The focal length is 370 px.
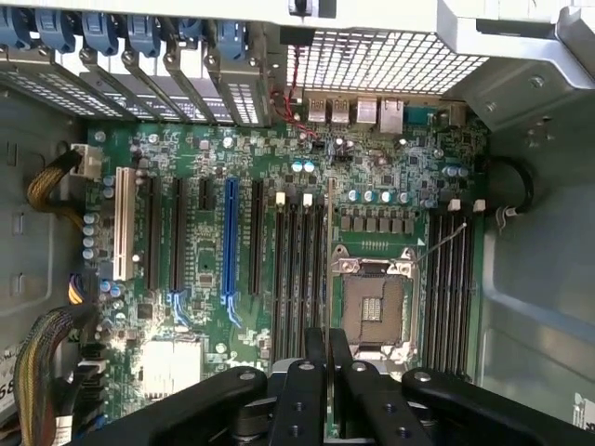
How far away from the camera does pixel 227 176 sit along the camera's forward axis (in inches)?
11.54

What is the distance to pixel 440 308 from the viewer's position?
0.299m

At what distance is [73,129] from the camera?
10.99 inches

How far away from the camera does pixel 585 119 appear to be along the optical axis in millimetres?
190

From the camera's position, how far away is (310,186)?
295 mm

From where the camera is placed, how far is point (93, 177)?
0.277 m

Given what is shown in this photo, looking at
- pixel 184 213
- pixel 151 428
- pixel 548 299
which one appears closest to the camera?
pixel 151 428

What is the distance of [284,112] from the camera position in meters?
0.281

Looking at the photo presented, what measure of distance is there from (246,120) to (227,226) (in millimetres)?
82

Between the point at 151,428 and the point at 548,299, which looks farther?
the point at 548,299

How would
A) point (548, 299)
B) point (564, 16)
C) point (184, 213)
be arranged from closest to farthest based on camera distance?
1. point (564, 16)
2. point (548, 299)
3. point (184, 213)

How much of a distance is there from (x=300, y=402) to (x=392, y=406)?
2.1cm

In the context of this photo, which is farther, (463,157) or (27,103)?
(463,157)

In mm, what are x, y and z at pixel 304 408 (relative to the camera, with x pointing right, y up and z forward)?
(2, -42, 84)

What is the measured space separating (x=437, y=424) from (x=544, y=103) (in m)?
0.178

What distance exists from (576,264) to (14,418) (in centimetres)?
35.8

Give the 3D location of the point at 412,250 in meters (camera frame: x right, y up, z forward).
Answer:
(0.094, -0.019, 0.298)

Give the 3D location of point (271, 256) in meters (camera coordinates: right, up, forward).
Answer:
(-0.021, -0.024, 0.296)

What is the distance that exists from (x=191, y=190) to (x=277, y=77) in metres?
0.112

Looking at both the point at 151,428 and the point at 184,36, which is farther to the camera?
the point at 184,36

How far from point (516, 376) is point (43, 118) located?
1.229 ft

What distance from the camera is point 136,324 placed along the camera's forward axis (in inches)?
11.53

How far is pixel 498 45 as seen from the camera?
16.2 centimetres
